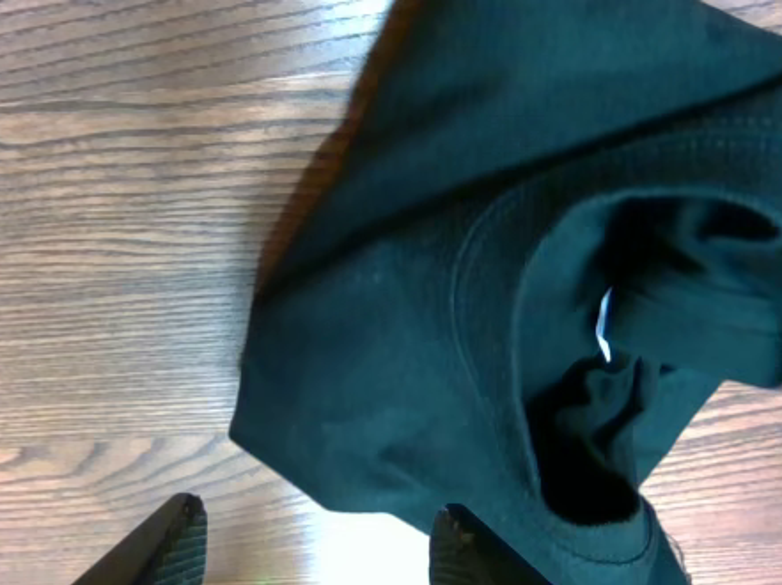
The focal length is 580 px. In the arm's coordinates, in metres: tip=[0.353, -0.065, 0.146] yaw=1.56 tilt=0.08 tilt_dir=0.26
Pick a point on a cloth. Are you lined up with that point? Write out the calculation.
Cloth: at (623, 148)
Going straight down, the gripper lands at: (313, 221)
Gap right in the picture: about 0.103 m
Gap up in the picture: about 0.031 m
Picture right, in the arm's axes = (cos(yaw), sin(yaw)) = (cos(1.56), sin(1.56)) = (0.011, 1.000)
Picture up, in the arm's axes = (-sin(yaw), cos(yaw)) = (-1.000, 0.011)
Move = gap right * picture right + gap up * picture up = 0.103 * (0.011, 1.000) + 0.031 * (-1.000, 0.011) = (-0.030, 0.103) m
Target = tip + move = (0.353, -0.065) + (-0.030, 0.103) = (0.323, 0.038) m
Length of the move = sqrt((-0.030)^2 + 0.103^2) = 0.107 m
Lined up (within 0.02 m)? 0.107 >= 0.02, so no
